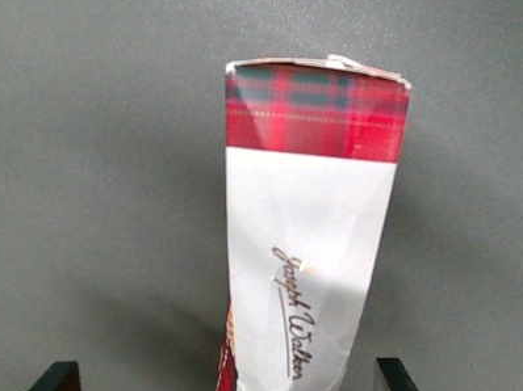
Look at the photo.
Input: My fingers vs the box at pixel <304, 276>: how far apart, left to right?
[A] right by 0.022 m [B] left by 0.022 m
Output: A
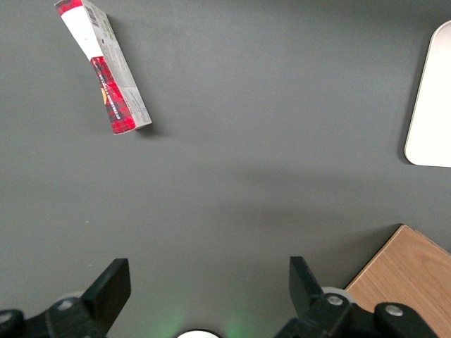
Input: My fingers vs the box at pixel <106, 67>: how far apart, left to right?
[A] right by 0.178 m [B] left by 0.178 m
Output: B
